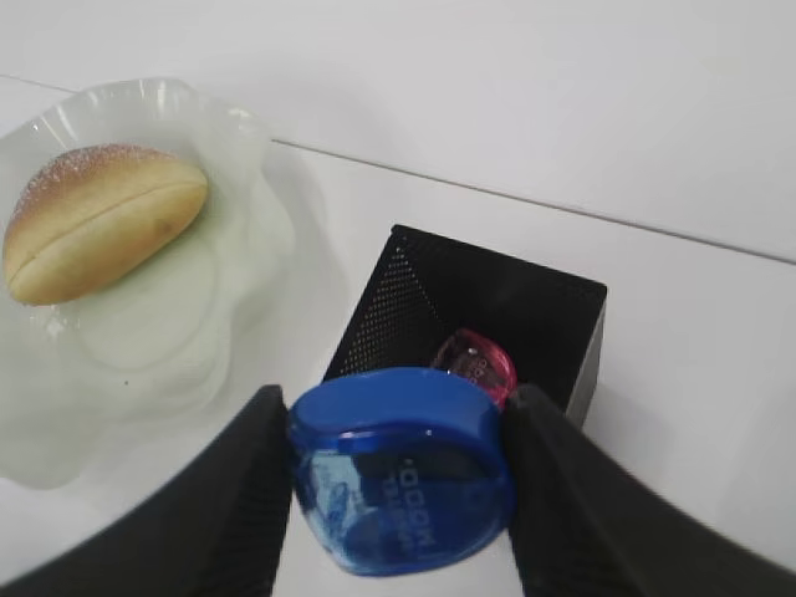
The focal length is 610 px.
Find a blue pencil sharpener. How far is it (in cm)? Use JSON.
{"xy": [404, 488], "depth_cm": 10.6}
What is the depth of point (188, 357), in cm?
32.9
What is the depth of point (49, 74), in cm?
46.1
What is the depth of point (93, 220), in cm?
31.3
